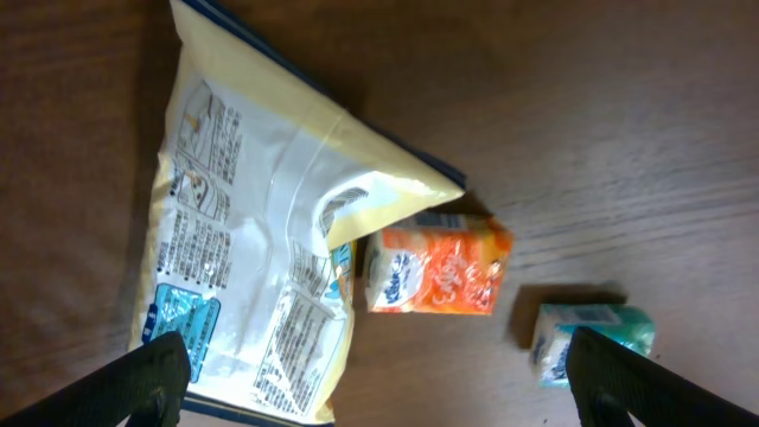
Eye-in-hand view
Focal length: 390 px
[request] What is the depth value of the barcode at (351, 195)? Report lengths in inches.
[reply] Maybe 6.0 in.
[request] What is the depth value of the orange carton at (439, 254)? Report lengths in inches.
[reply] Maybe 7.9 in.
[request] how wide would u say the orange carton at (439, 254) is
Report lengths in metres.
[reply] Looks like 0.076 m.
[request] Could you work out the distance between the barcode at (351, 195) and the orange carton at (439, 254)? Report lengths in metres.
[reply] Straight line: 0.070 m.
